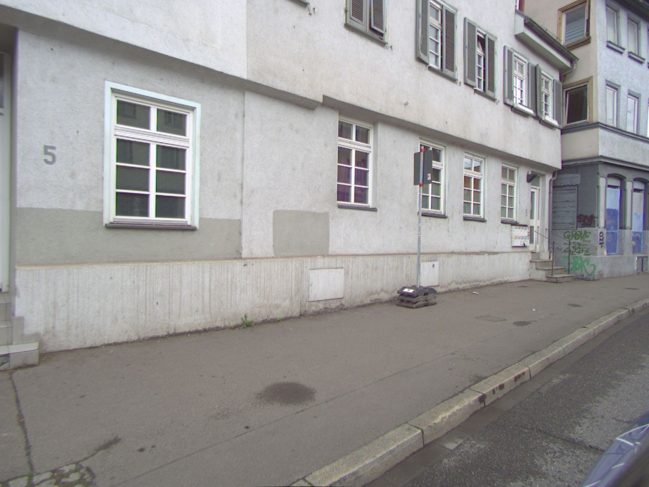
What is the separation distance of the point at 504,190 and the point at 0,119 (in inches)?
466

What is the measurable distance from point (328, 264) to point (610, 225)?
12.2 m

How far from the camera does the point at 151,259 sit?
512 cm

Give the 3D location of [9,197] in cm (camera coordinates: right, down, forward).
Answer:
(-362, -51, 446)

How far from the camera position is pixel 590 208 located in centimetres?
1386

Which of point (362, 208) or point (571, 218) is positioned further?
point (571, 218)

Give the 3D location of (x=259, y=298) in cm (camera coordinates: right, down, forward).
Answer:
(-98, 80, 601)

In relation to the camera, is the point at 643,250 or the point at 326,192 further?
the point at 643,250

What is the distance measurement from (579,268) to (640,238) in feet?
11.5

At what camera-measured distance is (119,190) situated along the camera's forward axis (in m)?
4.93

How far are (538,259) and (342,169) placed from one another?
819 centimetres

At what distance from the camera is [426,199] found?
941 centimetres

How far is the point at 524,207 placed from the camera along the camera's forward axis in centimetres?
1264

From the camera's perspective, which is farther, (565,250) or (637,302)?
(565,250)

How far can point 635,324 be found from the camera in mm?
7297

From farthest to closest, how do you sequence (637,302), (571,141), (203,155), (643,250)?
(643,250), (571,141), (637,302), (203,155)

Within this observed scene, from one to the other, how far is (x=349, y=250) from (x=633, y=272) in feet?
41.6

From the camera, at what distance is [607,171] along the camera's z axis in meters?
13.7

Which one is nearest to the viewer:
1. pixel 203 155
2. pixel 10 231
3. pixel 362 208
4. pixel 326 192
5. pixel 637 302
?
pixel 10 231

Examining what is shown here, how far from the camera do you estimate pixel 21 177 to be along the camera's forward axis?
4182mm

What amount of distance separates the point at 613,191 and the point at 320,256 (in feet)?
41.4

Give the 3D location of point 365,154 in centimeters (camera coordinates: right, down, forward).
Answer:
(83, -176, 827)

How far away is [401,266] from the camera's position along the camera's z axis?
8459 mm
